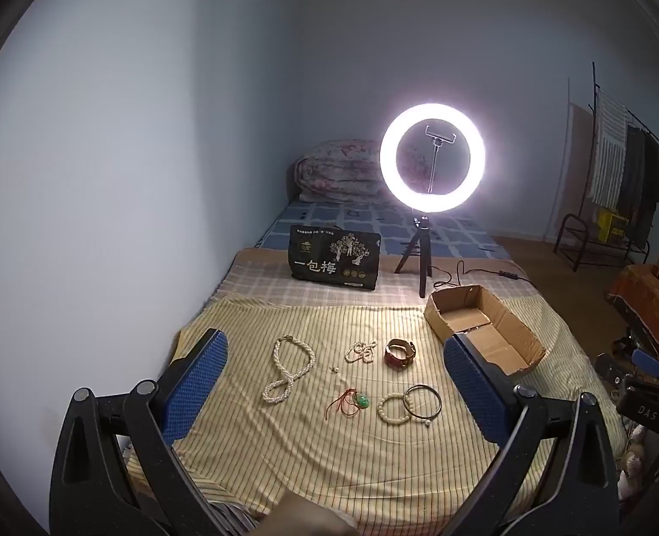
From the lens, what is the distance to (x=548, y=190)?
161.7 centimetres

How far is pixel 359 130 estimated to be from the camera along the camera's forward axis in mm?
1564

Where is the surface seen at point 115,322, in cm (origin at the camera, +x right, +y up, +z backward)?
(-34.3, -9.0, -31.2)

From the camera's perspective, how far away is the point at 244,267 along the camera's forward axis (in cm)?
75.8

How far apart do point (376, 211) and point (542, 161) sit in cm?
165.0

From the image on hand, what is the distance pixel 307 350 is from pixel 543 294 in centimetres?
150.1

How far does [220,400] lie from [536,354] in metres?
0.61

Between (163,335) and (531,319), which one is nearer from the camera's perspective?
(163,335)

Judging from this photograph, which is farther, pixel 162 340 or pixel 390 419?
pixel 162 340

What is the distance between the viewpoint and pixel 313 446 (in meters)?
0.33

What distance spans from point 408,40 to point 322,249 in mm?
1632

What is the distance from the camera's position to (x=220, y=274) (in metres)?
0.69

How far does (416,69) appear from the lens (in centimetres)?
130.9

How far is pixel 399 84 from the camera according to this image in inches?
54.48

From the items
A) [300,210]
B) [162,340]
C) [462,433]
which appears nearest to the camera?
[462,433]

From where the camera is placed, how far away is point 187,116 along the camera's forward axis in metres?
0.44

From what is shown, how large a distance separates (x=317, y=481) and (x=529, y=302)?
69.5 centimetres

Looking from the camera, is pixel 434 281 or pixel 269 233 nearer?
pixel 434 281

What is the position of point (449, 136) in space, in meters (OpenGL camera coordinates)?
(0.265, 0.288, -0.488)

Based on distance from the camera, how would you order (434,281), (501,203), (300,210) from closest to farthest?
(434,281)
(300,210)
(501,203)

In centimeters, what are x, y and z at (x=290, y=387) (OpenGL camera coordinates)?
(-6.6, -20.4, -41.4)

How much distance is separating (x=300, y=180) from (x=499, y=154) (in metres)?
1.52

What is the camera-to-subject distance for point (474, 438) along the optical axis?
1.016 ft
